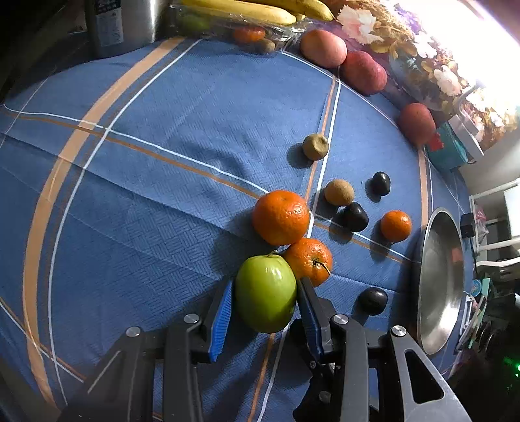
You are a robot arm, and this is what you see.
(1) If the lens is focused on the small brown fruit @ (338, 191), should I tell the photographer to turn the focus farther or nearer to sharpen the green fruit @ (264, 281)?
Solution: nearer
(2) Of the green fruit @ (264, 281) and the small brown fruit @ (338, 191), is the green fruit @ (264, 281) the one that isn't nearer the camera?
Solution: no
